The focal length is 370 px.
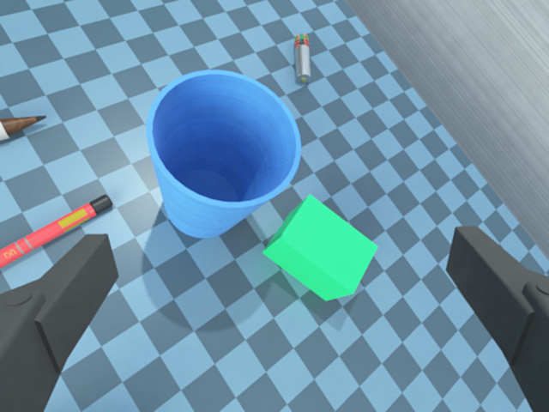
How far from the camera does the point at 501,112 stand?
581 millimetres

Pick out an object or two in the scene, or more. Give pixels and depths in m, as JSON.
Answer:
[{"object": "battery", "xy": [302, 58], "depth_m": 0.357}, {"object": "cup", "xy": [220, 149], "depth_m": 0.273}, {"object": "pen", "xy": [53, 230], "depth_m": 0.244}, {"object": "block", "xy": [321, 250], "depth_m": 0.259}]

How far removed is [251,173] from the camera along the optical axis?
26.8 centimetres

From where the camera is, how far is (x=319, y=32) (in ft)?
1.30

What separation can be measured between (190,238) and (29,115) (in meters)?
0.15

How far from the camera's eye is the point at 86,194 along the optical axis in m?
0.27

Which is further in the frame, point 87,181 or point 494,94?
point 494,94

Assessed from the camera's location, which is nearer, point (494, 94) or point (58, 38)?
point (58, 38)

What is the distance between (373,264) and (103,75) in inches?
10.86

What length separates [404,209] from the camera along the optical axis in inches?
13.75

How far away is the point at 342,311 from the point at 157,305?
14.2 centimetres

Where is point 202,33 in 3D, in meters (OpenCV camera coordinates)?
(-0.067, -0.162, 0.349)

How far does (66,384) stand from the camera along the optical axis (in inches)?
8.87

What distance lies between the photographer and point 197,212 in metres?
0.20

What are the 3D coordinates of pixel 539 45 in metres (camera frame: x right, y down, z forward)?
(0.359, -0.217, 0.500)

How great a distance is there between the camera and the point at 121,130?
29.2 centimetres

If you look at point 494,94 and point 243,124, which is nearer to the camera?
point 243,124

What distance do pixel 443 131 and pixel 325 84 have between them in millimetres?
142
